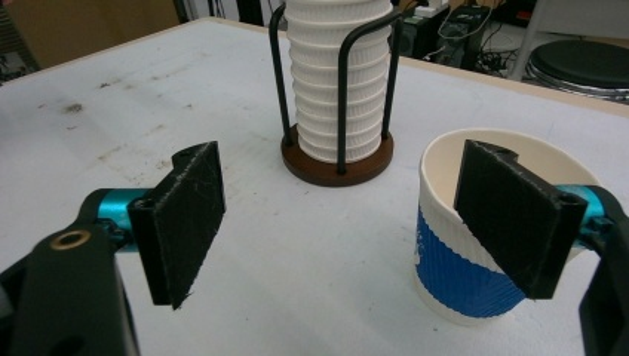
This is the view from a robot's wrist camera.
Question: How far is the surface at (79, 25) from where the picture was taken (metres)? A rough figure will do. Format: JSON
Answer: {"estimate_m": 1.59}

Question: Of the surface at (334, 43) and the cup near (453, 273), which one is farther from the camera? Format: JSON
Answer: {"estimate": "surface at (334, 43)"}

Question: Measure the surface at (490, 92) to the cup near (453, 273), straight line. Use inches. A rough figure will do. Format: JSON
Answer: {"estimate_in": 12}

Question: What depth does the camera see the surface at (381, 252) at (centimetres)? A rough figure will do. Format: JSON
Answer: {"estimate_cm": 22}

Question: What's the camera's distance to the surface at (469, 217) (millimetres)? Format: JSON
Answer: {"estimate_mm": 104}

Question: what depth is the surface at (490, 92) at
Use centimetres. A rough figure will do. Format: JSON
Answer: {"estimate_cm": 38}

